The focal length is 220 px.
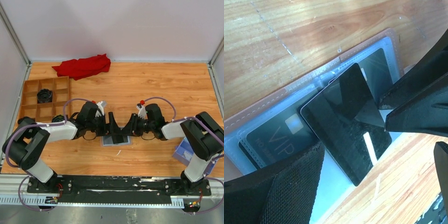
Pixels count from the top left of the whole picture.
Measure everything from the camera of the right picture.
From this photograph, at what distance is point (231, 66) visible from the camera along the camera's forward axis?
0.13 metres

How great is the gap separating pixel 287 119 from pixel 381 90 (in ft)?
0.26

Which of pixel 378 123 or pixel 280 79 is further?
pixel 378 123

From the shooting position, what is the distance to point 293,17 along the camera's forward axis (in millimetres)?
138

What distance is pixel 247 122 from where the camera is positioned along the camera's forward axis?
5.37 inches

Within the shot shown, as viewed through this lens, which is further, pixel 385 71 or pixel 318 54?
pixel 385 71

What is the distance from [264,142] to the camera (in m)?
0.14

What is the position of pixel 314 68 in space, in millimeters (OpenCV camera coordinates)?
(-13, -29, 153)

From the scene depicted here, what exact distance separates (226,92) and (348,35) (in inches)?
3.37

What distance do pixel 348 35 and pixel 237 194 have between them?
0.416ft

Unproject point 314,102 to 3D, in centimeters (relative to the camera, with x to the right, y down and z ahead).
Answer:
(-1.3, -0.6, 15.0)

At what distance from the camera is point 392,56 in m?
0.18

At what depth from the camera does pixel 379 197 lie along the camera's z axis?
0.742 feet

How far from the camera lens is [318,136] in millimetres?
159

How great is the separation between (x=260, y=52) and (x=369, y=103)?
0.277 ft

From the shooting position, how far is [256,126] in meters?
0.14
